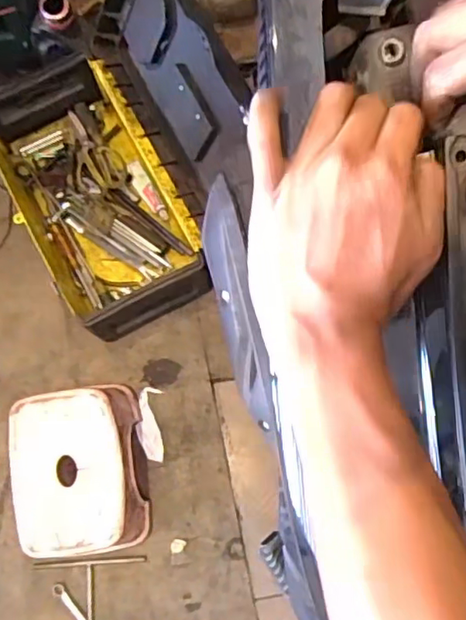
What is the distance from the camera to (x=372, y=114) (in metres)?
0.274

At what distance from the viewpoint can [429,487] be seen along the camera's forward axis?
0.659 ft

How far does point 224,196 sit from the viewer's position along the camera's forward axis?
0.687 meters

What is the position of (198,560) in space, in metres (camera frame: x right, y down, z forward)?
(-0.063, 0.459, 0.996)

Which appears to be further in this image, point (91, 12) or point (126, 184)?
point (91, 12)

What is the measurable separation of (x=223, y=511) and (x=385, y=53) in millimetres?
876

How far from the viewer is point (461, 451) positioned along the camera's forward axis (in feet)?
0.980

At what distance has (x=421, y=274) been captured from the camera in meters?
0.274

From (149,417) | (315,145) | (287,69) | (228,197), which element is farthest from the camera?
(149,417)

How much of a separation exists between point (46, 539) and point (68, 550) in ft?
0.126

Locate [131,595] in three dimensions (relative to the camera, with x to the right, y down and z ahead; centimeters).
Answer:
(-18.5, 51.9, 99.1)

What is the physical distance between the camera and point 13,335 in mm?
1157

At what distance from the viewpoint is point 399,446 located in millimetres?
212

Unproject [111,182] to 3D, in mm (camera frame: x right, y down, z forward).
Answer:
(-239, -247, 1176)

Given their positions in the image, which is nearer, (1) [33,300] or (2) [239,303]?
(2) [239,303]

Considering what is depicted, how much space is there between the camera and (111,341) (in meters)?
1.103

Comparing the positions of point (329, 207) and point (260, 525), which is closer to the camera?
point (329, 207)

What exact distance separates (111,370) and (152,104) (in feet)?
1.602

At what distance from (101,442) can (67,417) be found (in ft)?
0.226

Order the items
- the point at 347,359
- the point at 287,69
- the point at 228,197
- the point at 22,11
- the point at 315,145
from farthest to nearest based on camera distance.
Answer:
the point at 22,11 > the point at 228,197 > the point at 287,69 > the point at 315,145 > the point at 347,359

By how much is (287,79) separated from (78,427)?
2.463 ft

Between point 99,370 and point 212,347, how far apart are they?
21.8cm

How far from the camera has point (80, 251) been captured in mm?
1151
